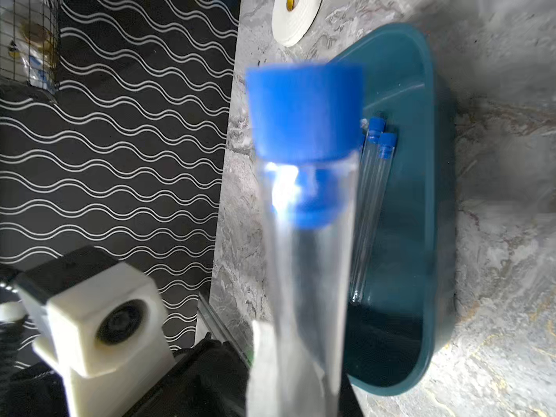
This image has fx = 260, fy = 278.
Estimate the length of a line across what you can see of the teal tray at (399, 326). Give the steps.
Physical span ≈ 22.6 cm
Edges: (391, 24), (404, 391)
Apparent span = √((404 - 391)² + (391 - 24)²) = 367 px
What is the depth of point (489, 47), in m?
0.191
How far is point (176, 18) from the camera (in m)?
0.555
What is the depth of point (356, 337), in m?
0.258
